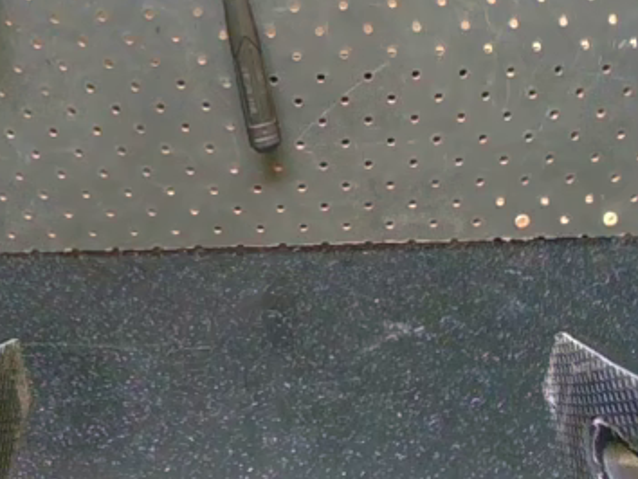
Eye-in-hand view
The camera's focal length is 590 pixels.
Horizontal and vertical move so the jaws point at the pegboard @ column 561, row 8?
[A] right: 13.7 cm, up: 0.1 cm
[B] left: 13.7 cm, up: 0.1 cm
A
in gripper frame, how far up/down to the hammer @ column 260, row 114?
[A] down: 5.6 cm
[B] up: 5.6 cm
A
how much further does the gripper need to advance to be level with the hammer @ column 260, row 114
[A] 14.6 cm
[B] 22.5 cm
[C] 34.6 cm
B
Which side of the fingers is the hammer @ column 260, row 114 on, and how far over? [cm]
left: 1.9 cm
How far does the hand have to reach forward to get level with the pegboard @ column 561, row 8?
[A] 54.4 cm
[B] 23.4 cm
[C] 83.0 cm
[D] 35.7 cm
B
